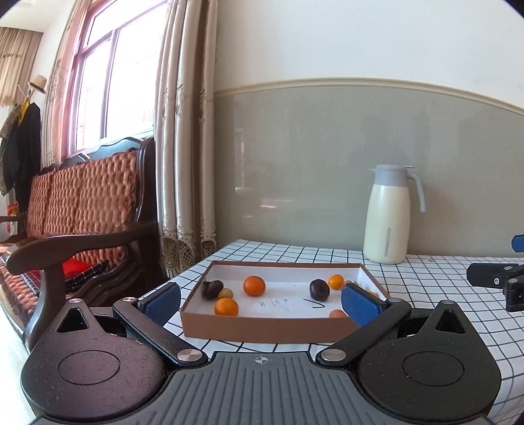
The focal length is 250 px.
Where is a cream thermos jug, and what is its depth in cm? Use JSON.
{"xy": [386, 236], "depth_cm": 59.9}
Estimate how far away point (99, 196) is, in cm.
91.3
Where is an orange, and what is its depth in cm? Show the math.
Pixel: (253, 283)
Opposite edges: (243, 286), (265, 286)
Size in the image = 265 - 243 = 22 px
Actual size ≈ 4.3 cm
Distance from the camera = focal length * actual size / size in the image = 250 * 4.3 / 22 = 48.9 cm
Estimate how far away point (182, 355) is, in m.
0.06
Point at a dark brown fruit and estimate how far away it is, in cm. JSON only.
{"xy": [319, 289], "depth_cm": 43.7}
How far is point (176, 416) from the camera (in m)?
0.04
